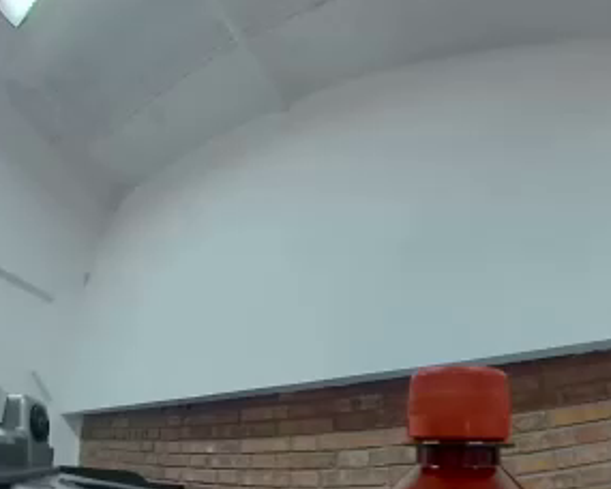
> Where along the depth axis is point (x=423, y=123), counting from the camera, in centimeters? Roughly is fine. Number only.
130
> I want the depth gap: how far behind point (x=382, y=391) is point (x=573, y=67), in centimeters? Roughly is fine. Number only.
22
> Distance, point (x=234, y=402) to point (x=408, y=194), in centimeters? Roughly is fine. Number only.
103
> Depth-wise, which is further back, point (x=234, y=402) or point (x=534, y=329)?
point (x=234, y=402)
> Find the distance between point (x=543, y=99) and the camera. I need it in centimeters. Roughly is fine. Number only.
110
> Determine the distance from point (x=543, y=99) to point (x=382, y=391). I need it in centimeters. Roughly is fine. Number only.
131
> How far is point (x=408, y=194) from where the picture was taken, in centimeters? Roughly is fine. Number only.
111
